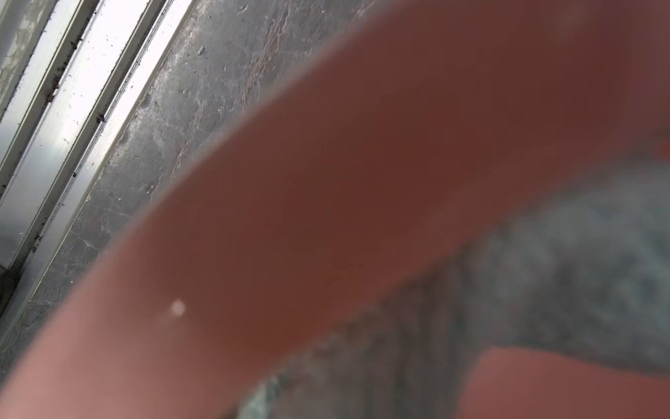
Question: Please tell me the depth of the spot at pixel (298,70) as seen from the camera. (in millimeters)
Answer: 183mm

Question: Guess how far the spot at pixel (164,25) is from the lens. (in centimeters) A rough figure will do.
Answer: 17cm

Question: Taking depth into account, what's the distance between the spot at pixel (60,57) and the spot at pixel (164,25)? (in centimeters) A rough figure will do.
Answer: 6cm

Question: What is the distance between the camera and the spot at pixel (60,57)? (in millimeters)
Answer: 162mm

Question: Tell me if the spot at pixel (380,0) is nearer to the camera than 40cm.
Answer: yes

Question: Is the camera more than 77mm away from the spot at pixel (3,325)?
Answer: yes

